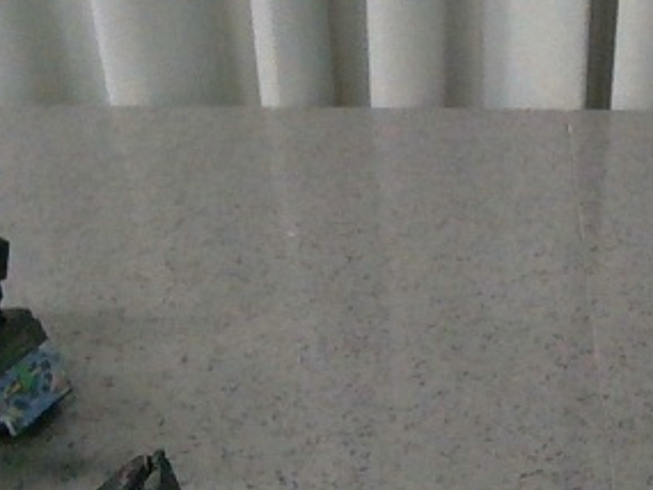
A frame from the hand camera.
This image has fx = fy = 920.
Q: depth of the spot at (x=592, y=314)
A: 4.8cm
B: 19.8cm
C: 9.7cm
D: 40.4cm
A: D
Q: Depth-wise, the spot at (x=475, y=404) or the spot at (x=594, y=42): which comes first?
A: the spot at (x=594, y=42)
B: the spot at (x=475, y=404)
A: B
Q: Check whether the distance from the camera to the spot at (x=205, y=234) exceeds 20cm.
A: Yes
B: No
A: A
Q: Out of the spot at (x=214, y=406) and the spot at (x=647, y=49), which one is the farther away?
A: the spot at (x=647, y=49)
B: the spot at (x=214, y=406)
A: A
Q: What is the depth value of the spot at (x=491, y=369)?
A: 9.2cm
B: 37.5cm
C: 75.7cm
D: 18.6cm
A: B
